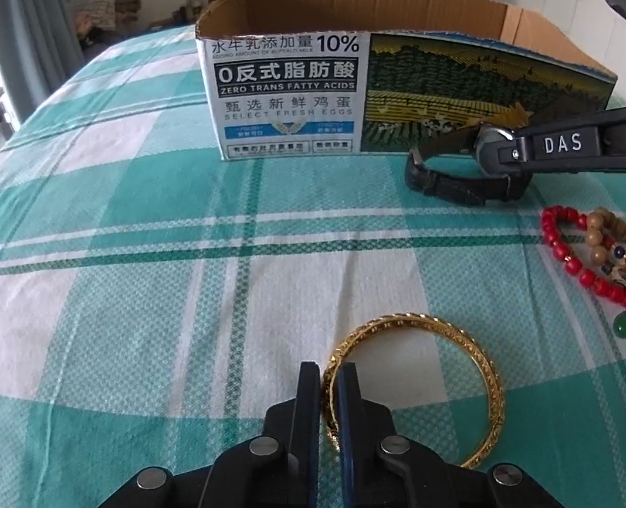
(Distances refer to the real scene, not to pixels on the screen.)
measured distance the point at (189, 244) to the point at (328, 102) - 10.8cm
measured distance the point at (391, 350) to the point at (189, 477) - 9.0cm
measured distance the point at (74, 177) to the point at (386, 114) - 21.8cm
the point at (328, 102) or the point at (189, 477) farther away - the point at (328, 102)
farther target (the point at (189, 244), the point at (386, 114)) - the point at (386, 114)
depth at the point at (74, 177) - 22.0cm
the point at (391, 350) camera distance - 13.3cm
